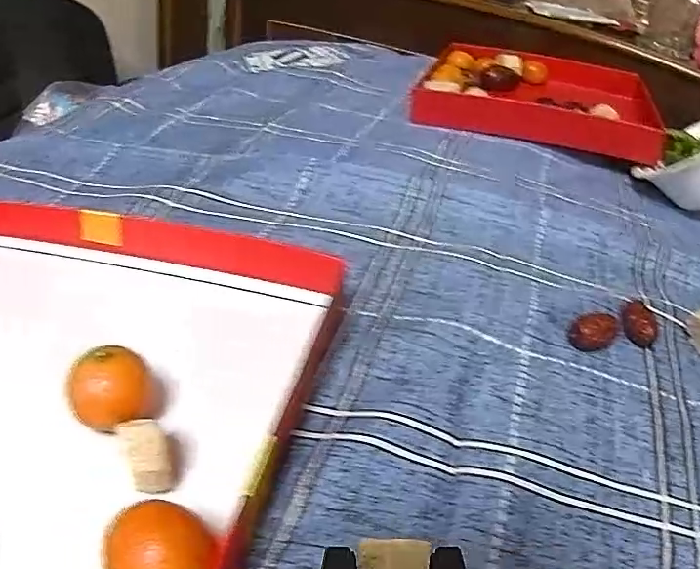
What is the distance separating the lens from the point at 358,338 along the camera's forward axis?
0.276 metres

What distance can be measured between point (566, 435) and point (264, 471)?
130 mm

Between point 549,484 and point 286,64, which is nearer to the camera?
point 549,484

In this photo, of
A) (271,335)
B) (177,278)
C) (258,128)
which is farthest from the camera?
(258,128)

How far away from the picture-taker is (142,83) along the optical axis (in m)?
0.583

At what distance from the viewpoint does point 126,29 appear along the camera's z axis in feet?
4.853

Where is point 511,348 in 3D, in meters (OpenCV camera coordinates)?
(0.077, 0.030, 0.281)

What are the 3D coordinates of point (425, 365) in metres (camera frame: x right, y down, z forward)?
(0.033, 0.036, 0.265)

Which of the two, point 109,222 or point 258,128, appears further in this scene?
point 258,128

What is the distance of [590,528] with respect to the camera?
197mm

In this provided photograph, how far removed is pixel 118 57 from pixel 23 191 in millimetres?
1299

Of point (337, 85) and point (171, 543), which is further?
point (337, 85)

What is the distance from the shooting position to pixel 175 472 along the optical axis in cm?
19.8

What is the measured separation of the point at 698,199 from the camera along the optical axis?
0.442m

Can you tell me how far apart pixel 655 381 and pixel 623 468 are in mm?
71

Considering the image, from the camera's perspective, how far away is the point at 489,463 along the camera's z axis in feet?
0.714

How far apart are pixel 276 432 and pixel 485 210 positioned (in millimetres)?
254

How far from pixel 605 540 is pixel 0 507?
22.1 centimetres

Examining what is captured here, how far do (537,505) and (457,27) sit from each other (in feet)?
2.878

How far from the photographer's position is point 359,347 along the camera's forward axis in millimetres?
270

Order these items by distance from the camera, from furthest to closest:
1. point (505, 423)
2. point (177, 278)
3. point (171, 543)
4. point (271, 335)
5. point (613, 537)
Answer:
point (177, 278) → point (271, 335) → point (505, 423) → point (613, 537) → point (171, 543)

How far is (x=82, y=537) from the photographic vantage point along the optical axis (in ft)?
0.559

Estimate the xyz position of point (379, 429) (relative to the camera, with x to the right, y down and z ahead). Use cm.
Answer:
(1.1, 5.6, 22.8)
